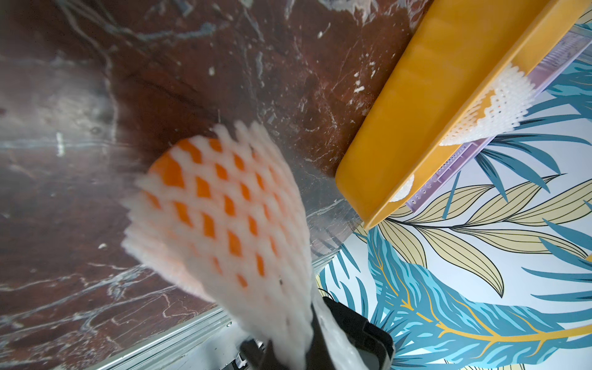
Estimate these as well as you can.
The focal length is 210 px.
**What's the approach distance from the fingertips to the yellow tray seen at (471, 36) (millimetres)? Leave out the unit.**
88

**What left-right and up-down translation of the end effector aligns it with the yellow tray, leaving depth alone (millimetres)?**
right: 107, then up: 107

